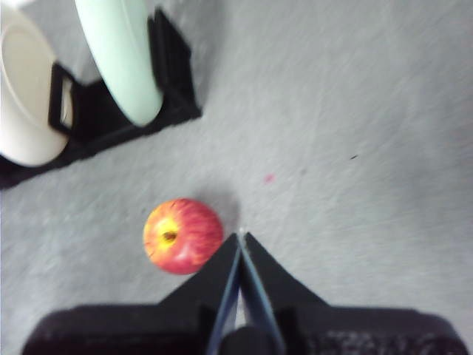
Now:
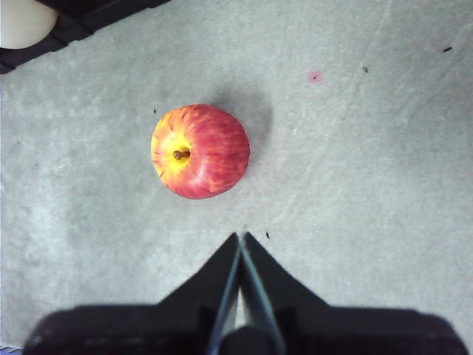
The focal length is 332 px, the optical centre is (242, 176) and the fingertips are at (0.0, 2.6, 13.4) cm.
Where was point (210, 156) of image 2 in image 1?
[193, 234]
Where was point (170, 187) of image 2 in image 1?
[159, 264]
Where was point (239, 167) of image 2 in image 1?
[215, 244]
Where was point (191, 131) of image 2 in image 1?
[178, 216]
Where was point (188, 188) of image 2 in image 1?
[174, 262]
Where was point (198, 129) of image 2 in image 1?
[184, 213]
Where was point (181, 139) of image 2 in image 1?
[170, 223]
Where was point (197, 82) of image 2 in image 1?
[180, 186]
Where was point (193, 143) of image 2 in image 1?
[180, 224]
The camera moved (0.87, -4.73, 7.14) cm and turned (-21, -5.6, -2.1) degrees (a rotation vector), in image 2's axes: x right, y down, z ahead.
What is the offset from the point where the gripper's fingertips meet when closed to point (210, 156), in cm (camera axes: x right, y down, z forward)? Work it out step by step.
In image 1: (193, 234)
Lens distortion: small
With the camera's turn undone = (193, 234) rotated by (21, 5.6, 2.1) degrees = (226, 110)
Disparity in y = 110 - 156 = -46 px
Pixels from centre = 110 - 176 = -66 px
Depth = (focal length * move down - pixels from centre * move ahead) / disparity = (332 * (-4.73) - (-66) * 7.14) / (-46) = (-1570.36 - (-471.24)) / (-46) = -1099.12 / (-46) = 23.9 cm
Right of the camera = (x - centre x) * depth / focal length = (210 - 242) * 23.9 / 332 = -2.3 cm
Down from the camera = (y - centre y) * depth / focal length = (156 - 176) * 23.9 / 332 = -1.4 cm
Offset = (right, down, depth) - fingertips = (-2.3, -1.4, 23.9) - (0.0, 2.6, 13.4) = (-2.3, -4.0, 10.5) cm
Between the fingers? no
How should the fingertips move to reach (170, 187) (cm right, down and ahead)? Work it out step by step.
In image 1: (159, 264)
Lens distortion: small
With the camera's turn undone = (159, 264) rotated by (21, 5.6, 2.1) degrees = (194, 137)
Disparity in y = 137 - 187 = -50 px
Pixels from centre = 137 - 176 = -39 px
Depth = (focal length * move down - pixels from centre * move ahead) / disparity = (332 * (-4.73) - (-39) * 7.14) / (-50) = (-1570.36 - (-278.46)) / (-50) = -1291.9 / (-50) = 25.8 cm
Right of the camera = (x - centre x) * depth / focal length = (170 - 242) * 25.8 / 332 = -5.6 cm
Down from the camera = (y - centre y) * depth / focal length = (187 - 176) * 25.8 / 332 = 0.9 cm
Offset = (right, down, depth) - fingertips = (-5.6, 0.9, 25.8) - (0.0, 2.6, 13.4) = (-5.6, -1.7, 12.4) cm
Between the fingers? no
